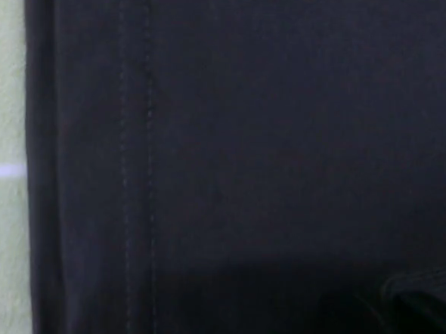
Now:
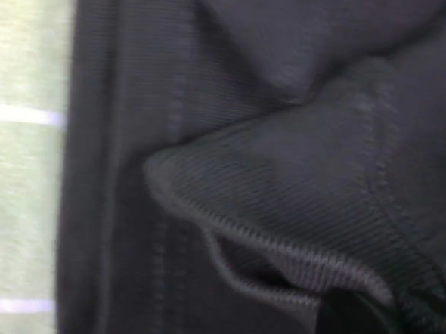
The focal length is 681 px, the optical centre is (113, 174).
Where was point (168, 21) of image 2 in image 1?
out of view
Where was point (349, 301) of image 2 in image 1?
on the gripper
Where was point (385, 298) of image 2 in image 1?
on the gripper
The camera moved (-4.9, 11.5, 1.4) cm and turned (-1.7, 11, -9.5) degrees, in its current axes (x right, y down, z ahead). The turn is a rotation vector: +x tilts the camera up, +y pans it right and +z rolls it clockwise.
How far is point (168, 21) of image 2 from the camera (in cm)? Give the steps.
In image 1: out of view, so can't triangulate
Depth ≈ 13.9 cm
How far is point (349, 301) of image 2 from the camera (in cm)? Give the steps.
In image 1: it moves with the camera, so can't triangulate
Depth ≈ 11.1 cm
